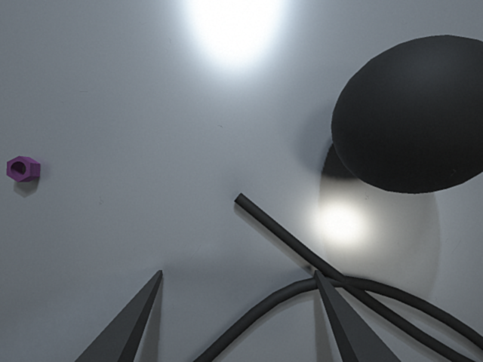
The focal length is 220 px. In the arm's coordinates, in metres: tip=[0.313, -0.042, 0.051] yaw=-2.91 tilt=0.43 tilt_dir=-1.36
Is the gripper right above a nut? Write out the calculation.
Nut: at (17, 170)
Going straight down, the gripper lands at: (238, 270)
Error right in the picture ≈ -0.128 m
Error up in the picture ≈ 0.059 m
Picture right, in the arm's axes = (cos(yaw), sin(yaw)) = (cos(-2.91), sin(-2.91)) = (-0.973, -0.230)
Picture up, in the arm's axes = (-sin(yaw), cos(yaw)) = (0.230, -0.973)
Move = error right * picture right + error up * picture up = -0.128 * (-0.973, -0.230) + 0.059 * (0.230, -0.973) = (0.138, -0.028) m
Goal = tip + move = (0.313, -0.042) + (0.138, -0.028) = (0.451, -0.070) m
Length of the move = sqrt(0.138^2 + (-0.028)^2) = 0.141 m
Lined up (within 0.02 m)? 0.141 >= 0.02, so no
